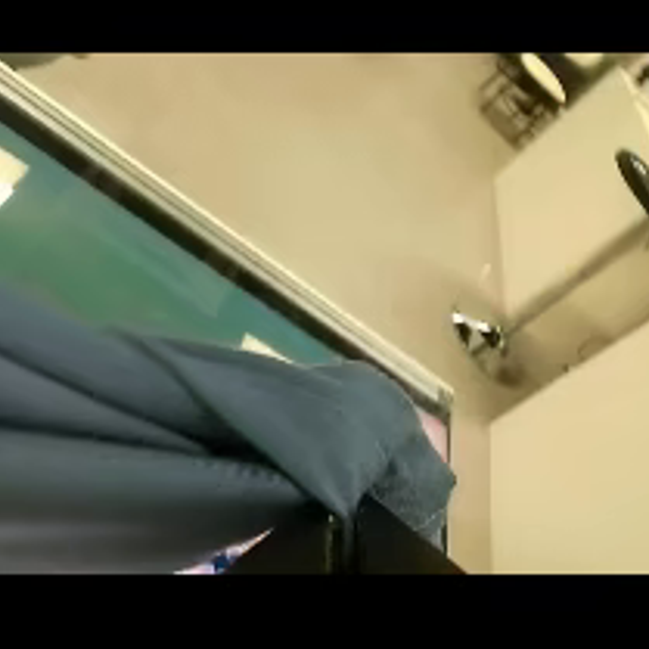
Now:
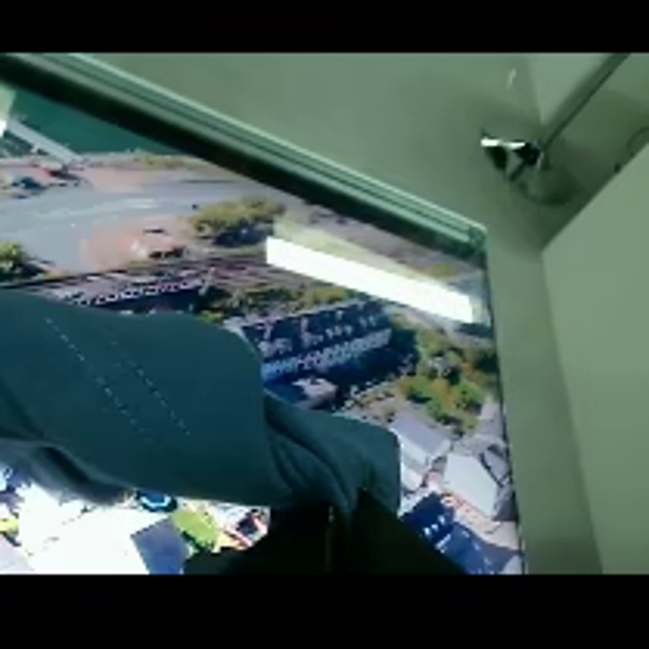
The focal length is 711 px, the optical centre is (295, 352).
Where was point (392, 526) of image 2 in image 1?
on the gripper
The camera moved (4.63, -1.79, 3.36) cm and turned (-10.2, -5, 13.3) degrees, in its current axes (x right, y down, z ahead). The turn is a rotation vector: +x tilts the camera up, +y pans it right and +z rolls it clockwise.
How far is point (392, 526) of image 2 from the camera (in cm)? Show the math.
Same point in image 1: it moves with the camera, so can't triangulate
Depth by eye ≈ 13.7 cm
